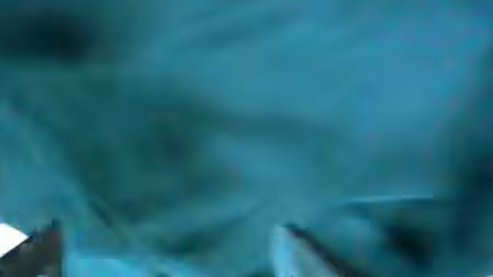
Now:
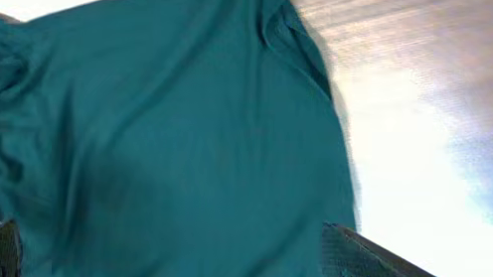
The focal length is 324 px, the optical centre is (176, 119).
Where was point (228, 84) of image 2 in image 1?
out of view
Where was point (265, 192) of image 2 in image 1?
out of view
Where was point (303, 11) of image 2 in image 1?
out of view
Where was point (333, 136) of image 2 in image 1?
out of view
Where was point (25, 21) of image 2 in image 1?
out of view
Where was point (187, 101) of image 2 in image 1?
out of view
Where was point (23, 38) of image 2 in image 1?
out of view
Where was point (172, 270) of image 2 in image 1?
[220, 262]
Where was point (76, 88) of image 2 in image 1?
out of view
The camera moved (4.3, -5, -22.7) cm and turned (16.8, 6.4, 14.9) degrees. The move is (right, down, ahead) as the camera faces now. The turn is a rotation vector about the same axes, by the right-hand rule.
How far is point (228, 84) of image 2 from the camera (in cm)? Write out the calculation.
Same point in image 1: out of view, so can't triangulate
Estimated depth ≈ 37.5 cm
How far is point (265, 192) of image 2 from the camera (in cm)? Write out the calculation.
Same point in image 1: out of view, so can't triangulate
Estimated depth ≈ 36.7 cm
